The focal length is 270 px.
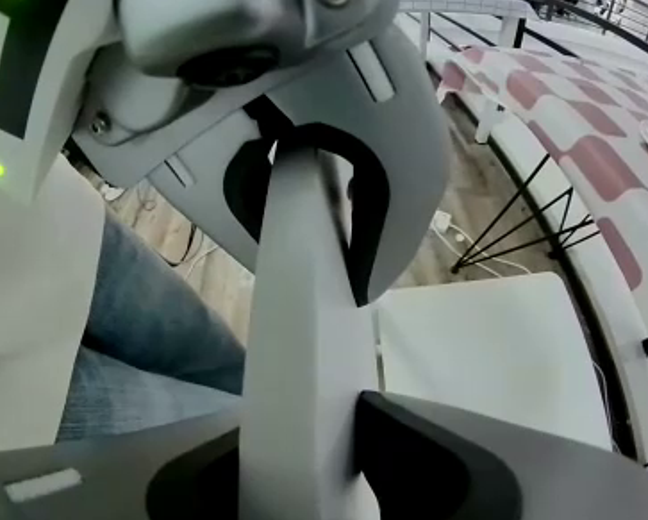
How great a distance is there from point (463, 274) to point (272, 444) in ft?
3.286

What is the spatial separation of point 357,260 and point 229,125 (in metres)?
0.065

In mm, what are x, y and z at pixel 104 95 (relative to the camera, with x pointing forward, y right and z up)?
(48, -53, 39)

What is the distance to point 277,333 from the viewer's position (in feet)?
0.238

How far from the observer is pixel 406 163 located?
7.1 centimetres

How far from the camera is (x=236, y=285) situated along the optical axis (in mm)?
1058

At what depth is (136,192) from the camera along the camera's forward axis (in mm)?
1542

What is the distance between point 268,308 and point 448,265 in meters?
0.984

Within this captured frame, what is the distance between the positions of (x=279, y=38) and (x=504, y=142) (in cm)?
153.4

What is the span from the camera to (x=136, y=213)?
1.424 meters

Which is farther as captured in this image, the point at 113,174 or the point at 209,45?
the point at 113,174

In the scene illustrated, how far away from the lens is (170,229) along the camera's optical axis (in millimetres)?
1292

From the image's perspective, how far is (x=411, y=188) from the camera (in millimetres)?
77

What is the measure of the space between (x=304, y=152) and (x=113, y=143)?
2.67 inches

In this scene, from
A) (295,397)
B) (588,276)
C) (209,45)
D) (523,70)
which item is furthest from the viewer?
(588,276)

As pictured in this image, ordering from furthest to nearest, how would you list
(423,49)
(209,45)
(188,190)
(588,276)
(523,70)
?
(423,49)
(588,276)
(523,70)
(188,190)
(209,45)

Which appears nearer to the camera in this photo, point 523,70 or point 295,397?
point 295,397

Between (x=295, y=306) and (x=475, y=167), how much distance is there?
4.642 feet

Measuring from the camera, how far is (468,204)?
106.7cm

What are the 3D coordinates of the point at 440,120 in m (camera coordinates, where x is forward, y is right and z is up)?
(0.062, 0.030, 0.037)

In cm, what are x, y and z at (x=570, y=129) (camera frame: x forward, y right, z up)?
(23.0, 29.0, 15.6)

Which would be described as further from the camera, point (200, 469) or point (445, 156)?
point (445, 156)

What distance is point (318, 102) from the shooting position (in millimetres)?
61
